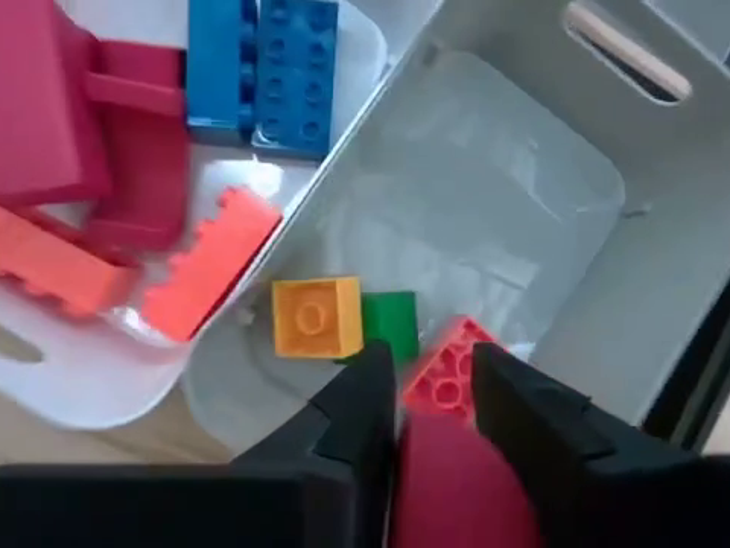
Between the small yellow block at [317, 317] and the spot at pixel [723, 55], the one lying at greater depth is the spot at pixel [723, 55].
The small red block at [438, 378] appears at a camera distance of 0.208 m.
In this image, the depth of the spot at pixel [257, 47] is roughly 0.197 m.
